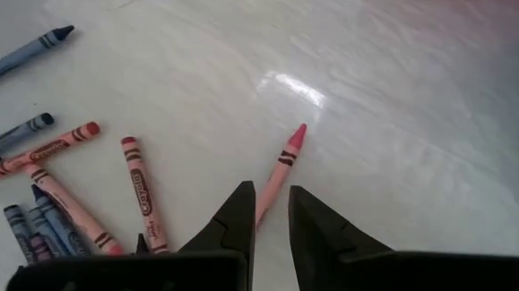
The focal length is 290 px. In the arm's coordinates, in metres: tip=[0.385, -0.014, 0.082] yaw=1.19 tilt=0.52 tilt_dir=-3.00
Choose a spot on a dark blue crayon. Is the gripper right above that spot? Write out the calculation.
Dark blue crayon: pixel (56, 36)
Spot straight below the gripper: (290, 189)
Error right in the picture ≈ -0.155 m
Error up in the picture ≈ 0.101 m
Picture right, in the arm's axes = (cos(yaw), sin(yaw)) = (cos(1.19), sin(1.19)) = (0.372, 0.928)
Picture up, in the arm's axes = (-sin(yaw), cos(yaw)) = (-0.928, 0.372)
Move = error right * picture right + error up * picture up = -0.155 * (0.372, 0.928) + 0.101 * (-0.928, 0.372) = (-0.151, -0.106) m
New position = tip + move = (0.385, -0.014) + (-0.151, -0.106) = (0.234, -0.120) m
Distance to move = sqrt((-0.151)^2 + (-0.106)^2) = 0.184 m
Lined up (within 0.02 m)? 0.184 >= 0.02, so no
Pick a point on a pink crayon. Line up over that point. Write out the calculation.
Pink crayon: pixel (266, 198)
Spot straight below the gripper: (290, 189)
Error right in the picture ≈ -0.012 m
Error up in the picture ≈ -0.005 m
Picture right, in the arm's axes = (cos(yaw), sin(yaw)) = (cos(1.19), sin(1.19)) = (0.372, 0.928)
Picture up, in the arm's axes = (-sin(yaw), cos(yaw)) = (-0.928, 0.372)
Move = error right * picture right + error up * picture up = -0.012 * (0.372, 0.928) + (-0.005) * (-0.928, 0.372) = (0.000, -0.013) m
New position = tip + move = (0.385, -0.014) + (0.000, -0.013) = (0.385, -0.027) m
Distance to move = sqrt(0.000^2 + (-0.013)^2) = 0.013 m
Already lined up (within 0.02 m)? 0.013 < 0.02, so yes
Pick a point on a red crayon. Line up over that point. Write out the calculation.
Red crayon: pixel (73, 138)
Spot straight below the gripper: (290, 189)
Error right in the picture ≈ -0.135 m
Error up in the picture ≈ 0.031 m
Picture right, in the arm's axes = (cos(yaw), sin(yaw)) = (cos(1.19), sin(1.19)) = (0.372, 0.928)
Picture up, in the arm's axes = (-sin(yaw), cos(yaw)) = (-0.928, 0.372)
Move = error right * picture right + error up * picture up = -0.135 * (0.372, 0.928) + 0.031 * (-0.928, 0.372) = (-0.079, -0.114) m
New position = tip + move = (0.385, -0.014) + (-0.079, -0.114) = (0.306, -0.128) m
Distance to move = sqrt((-0.079)^2 + (-0.114)^2) = 0.139 m
Already lined up (within 0.02 m)? 0.139 >= 0.02, so no
